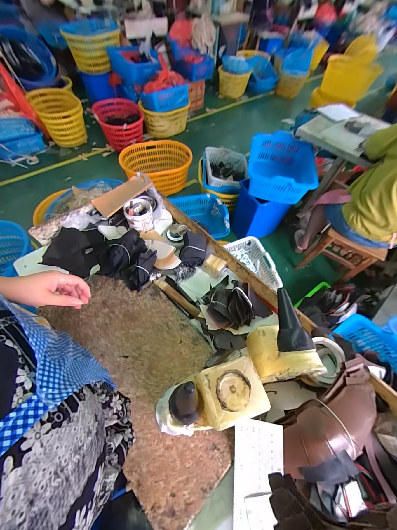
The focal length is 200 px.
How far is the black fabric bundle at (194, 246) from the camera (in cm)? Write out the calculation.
Edge pixels: (197, 234), (189, 267)
Real size ≈ 11.6 cm
Size in the image = √((197 - 189)² + (267 - 234)²) = 34 px
Distance = focal length × real size / size in the image = 200 × 11.6 / 34 = 68.2 cm
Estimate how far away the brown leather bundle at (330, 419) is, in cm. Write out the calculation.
Edge pixels: (284, 473), (373, 387)
Real size ≈ 25.6 cm
Size in the image = √((373 - 284)² + (473 - 387)²) = 124 px
Distance = focal length × real size / size in the image = 200 × 25.6 / 124 = 41.3 cm
